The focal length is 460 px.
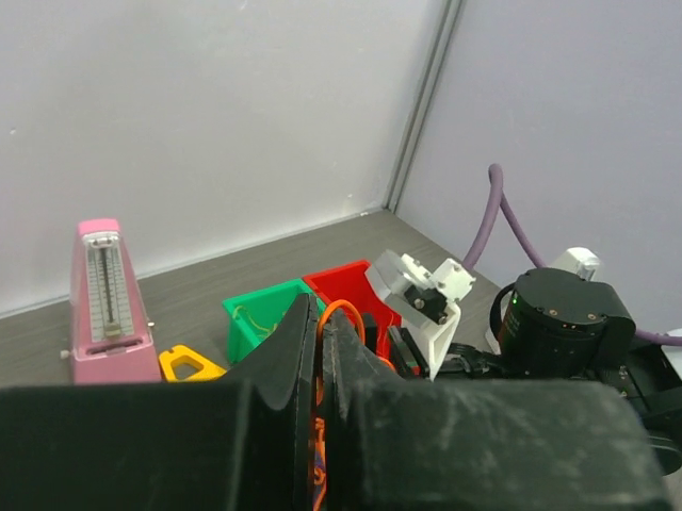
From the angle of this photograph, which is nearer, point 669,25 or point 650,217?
point 669,25

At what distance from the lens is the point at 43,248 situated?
1.921 ft

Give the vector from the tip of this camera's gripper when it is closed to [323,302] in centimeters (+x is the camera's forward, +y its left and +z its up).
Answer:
(46.2, 1.7, -4.4)

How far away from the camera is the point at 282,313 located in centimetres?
62.7

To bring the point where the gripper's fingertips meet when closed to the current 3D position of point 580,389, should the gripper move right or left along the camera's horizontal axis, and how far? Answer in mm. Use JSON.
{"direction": "right", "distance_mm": 25}

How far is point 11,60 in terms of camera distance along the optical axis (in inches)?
18.23

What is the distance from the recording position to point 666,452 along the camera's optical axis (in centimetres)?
28.7

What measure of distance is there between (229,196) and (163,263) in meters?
0.150

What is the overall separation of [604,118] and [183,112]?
634 mm

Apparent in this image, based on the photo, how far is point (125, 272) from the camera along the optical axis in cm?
46.7

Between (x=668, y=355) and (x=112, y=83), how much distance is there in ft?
1.999

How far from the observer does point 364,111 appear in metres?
0.858

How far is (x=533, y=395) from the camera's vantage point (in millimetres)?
35

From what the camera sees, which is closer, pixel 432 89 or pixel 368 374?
pixel 368 374

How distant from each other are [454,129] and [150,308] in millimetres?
648

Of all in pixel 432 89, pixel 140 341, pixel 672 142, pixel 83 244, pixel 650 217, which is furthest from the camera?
pixel 432 89

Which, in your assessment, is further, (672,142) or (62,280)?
(672,142)

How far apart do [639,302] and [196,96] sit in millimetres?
753

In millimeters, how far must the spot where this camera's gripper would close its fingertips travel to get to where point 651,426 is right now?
265

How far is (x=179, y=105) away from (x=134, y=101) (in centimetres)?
6.0

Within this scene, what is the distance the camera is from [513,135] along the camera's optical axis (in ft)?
2.732

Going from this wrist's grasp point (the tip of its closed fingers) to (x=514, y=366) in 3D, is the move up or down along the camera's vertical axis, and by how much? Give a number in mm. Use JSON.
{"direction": "down", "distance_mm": 53}

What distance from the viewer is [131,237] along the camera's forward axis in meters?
0.666

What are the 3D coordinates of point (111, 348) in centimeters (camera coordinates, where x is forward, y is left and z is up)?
(49.3, 25.1, -10.2)

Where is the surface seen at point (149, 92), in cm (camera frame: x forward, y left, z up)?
(57.6, 24.4, 20.8)

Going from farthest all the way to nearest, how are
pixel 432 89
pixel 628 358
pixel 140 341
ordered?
1. pixel 432 89
2. pixel 140 341
3. pixel 628 358

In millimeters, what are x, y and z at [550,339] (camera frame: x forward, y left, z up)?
(274, -124, -49)
